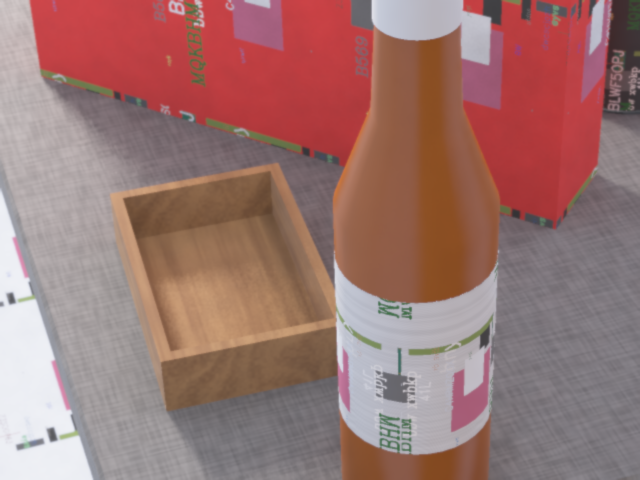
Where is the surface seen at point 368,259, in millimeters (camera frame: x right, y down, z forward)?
(17, 7, 600)

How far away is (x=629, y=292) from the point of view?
0.79 m

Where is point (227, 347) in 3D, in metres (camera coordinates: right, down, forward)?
(-0.039, 0.045, 0.720)

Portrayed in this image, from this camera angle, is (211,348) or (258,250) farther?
(258,250)

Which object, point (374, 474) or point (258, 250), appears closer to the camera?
point (374, 474)

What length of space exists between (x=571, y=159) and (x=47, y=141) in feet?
0.90

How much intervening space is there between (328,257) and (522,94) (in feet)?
0.39

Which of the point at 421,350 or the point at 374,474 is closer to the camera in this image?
the point at 421,350

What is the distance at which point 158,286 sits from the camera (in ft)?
2.60

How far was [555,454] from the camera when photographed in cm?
70.5

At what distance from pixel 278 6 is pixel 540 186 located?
15.4 centimetres

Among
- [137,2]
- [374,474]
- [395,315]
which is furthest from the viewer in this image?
[137,2]

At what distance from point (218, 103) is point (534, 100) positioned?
0.18m

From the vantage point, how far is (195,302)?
784 mm

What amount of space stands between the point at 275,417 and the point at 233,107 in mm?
214

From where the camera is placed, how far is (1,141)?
0.90 meters

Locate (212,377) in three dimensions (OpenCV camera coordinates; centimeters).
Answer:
(-4.6, 5.8, 72.7)

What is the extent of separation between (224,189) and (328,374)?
0.400 ft

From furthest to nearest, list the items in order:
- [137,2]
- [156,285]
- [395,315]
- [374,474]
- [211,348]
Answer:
1. [137,2]
2. [156,285]
3. [211,348]
4. [374,474]
5. [395,315]

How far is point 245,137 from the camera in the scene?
892 mm

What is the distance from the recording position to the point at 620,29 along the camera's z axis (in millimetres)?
864

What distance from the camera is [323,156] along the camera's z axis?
87.1 cm

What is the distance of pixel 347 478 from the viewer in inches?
26.98
